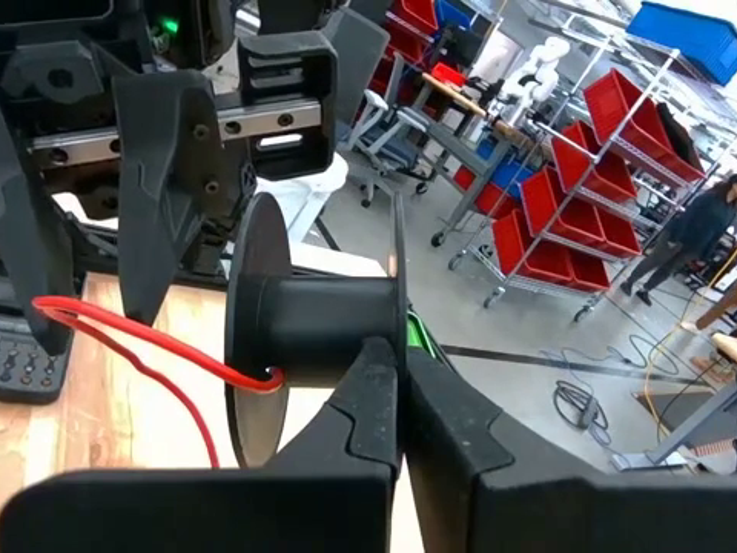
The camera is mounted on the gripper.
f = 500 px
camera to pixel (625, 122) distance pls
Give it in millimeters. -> Approximately 2787 millimeters.
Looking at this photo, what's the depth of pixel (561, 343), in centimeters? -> About 338.9 centimeters.
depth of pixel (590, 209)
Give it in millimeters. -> Around 3292 millimeters.
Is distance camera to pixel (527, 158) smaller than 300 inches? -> yep
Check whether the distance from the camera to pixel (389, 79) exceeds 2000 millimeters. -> yep
